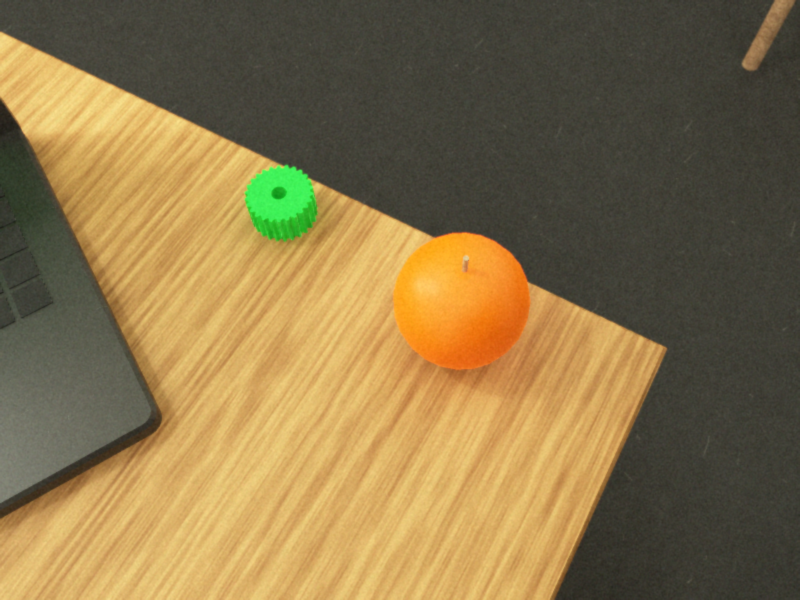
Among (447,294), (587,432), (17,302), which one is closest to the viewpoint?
(447,294)

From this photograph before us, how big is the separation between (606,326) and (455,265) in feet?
0.317

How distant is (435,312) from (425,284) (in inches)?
0.52

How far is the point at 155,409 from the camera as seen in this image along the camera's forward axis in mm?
337

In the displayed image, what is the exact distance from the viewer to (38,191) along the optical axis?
0.393 m

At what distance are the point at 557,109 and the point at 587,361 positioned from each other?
39.32 inches

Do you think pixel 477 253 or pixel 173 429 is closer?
pixel 477 253

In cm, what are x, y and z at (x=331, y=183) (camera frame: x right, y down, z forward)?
(-11.3, -19.2, 120.6)

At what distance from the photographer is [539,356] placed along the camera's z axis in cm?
35.6

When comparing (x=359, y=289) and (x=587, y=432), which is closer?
(x=587, y=432)

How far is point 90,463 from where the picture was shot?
12.97 inches

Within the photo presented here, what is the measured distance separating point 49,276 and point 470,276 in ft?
0.703

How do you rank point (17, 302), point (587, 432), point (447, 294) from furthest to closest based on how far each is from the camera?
point (17, 302) → point (587, 432) → point (447, 294)

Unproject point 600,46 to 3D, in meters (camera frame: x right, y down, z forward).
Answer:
(0.365, -0.462, 1.333)

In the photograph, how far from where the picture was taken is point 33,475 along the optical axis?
322 mm

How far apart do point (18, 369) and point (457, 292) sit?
0.691ft

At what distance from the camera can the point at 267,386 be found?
352mm

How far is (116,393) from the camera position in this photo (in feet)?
1.113

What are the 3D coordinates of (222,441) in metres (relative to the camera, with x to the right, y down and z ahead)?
(-0.082, 0.066, 0.340)

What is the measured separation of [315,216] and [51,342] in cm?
14.4

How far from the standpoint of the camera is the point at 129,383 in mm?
341

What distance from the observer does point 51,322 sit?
0.357 meters
